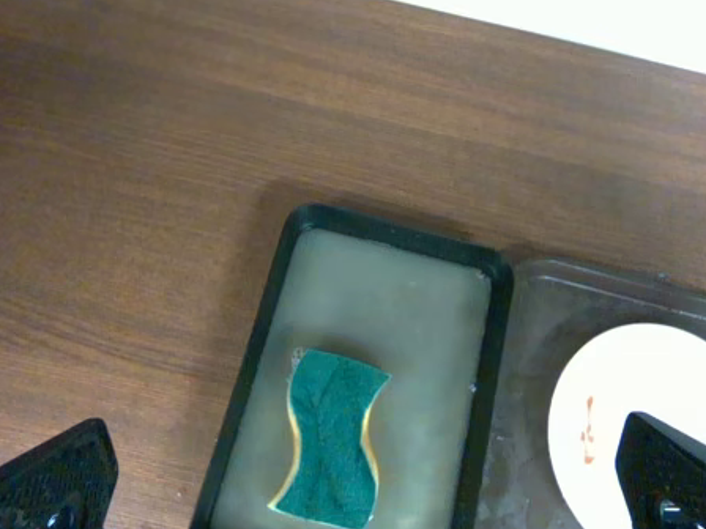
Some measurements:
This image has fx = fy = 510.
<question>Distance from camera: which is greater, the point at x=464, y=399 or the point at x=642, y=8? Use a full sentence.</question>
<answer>Of the point at x=464, y=399 and the point at x=642, y=8, the one farther from the camera is the point at x=642, y=8.</answer>
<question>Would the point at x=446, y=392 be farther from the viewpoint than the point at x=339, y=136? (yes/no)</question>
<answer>No.</answer>
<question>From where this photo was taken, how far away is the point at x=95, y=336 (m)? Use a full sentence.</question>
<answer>The camera is separated from the point at x=95, y=336 by 0.412 m.</answer>
